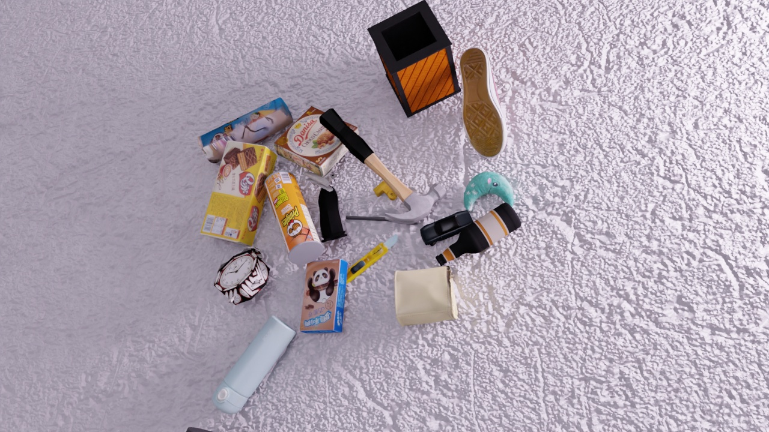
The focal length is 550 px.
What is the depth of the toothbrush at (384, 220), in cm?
120.8
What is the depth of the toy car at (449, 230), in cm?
115.2
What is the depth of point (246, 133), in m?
1.312
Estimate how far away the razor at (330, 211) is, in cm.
122.2
